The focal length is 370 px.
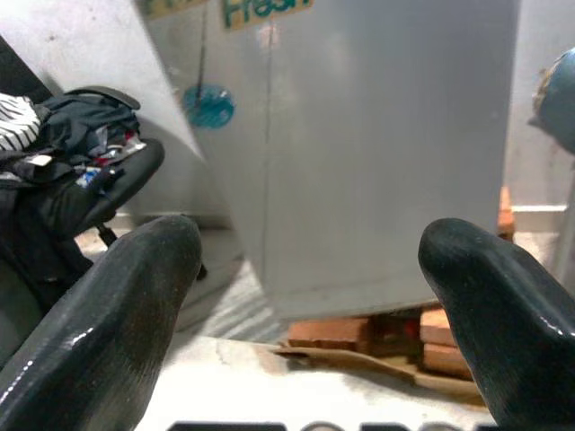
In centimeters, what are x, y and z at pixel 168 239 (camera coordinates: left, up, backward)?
(2.8, -0.6, -8.3)

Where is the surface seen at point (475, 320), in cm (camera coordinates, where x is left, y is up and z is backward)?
(-4.0, -2.3, -7.7)

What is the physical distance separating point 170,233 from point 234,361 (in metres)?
1.009

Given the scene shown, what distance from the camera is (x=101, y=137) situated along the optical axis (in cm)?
106.6

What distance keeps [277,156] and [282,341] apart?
606 millimetres

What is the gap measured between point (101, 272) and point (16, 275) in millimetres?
1066

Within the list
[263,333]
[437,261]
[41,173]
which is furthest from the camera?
[263,333]

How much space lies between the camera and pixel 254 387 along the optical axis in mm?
924

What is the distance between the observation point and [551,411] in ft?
0.202

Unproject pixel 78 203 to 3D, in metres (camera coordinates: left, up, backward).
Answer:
(0.537, 0.027, -0.926)

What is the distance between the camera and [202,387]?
96.5 cm

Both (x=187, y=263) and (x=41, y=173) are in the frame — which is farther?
(x=41, y=173)

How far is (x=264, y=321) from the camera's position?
1.078m

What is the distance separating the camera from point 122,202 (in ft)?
3.382

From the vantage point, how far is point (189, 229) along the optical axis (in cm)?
9.6

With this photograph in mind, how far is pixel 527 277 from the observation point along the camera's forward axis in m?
0.066

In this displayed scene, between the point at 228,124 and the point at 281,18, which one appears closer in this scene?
the point at 281,18

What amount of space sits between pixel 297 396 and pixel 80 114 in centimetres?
98.3

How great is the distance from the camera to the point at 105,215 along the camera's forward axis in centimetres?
98.6

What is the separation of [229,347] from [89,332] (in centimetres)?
106.3

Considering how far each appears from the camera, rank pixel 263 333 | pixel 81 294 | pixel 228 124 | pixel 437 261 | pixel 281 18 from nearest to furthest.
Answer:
pixel 81 294 → pixel 437 261 → pixel 281 18 → pixel 228 124 → pixel 263 333
